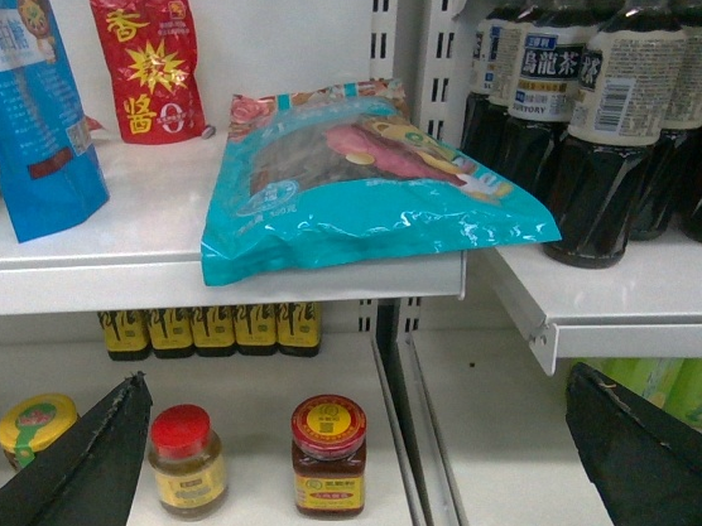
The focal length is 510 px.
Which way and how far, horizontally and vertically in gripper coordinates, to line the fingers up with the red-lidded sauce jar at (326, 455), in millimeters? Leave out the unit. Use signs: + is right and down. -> 9, 291
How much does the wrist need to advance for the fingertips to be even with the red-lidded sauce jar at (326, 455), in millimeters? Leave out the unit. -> 234
